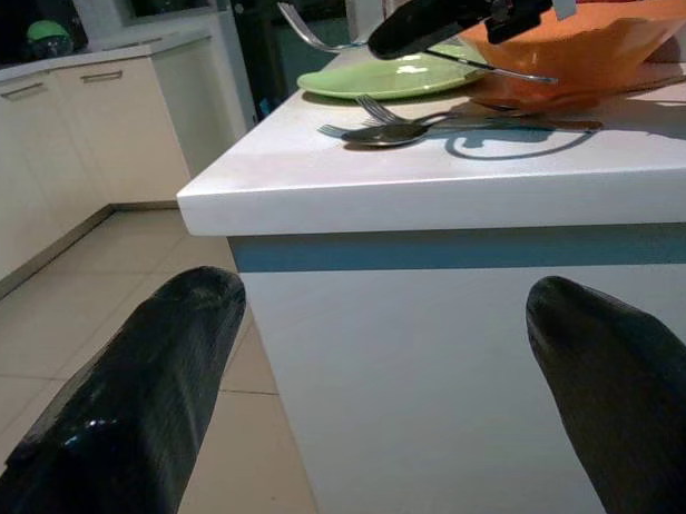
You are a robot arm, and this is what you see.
(1) From the camera, how far is the spot at [339, 157]? Answer in a sentence.
Solution: Measured from the camera, the spot at [339, 157] is 31.9 cm away.
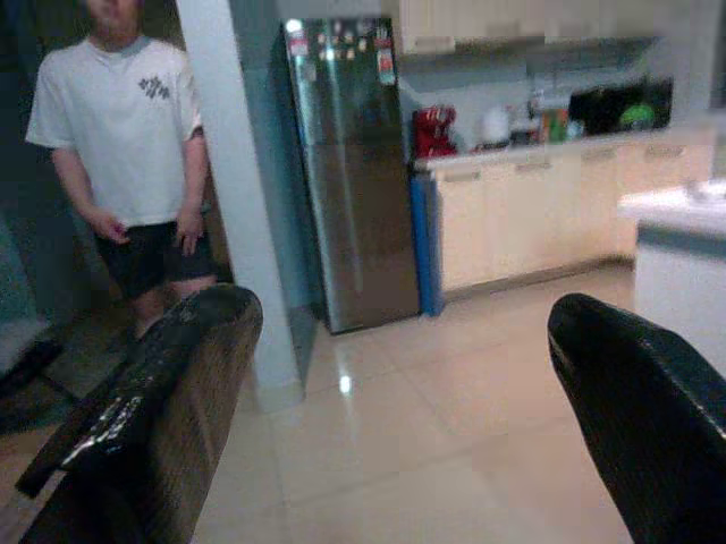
(2) From the camera, how far is the spot at [34, 111]? Answer in a sentence.
Solution: Measured from the camera, the spot at [34, 111] is 127.6 cm away.
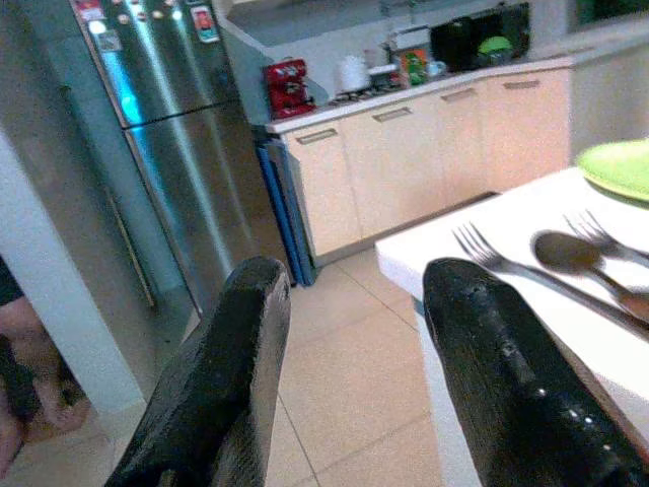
(3) From the camera, how far is the spot at [93, 300]? Answer in a sentence.
Solution: Measured from the camera, the spot at [93, 300] is 114.3 cm away.
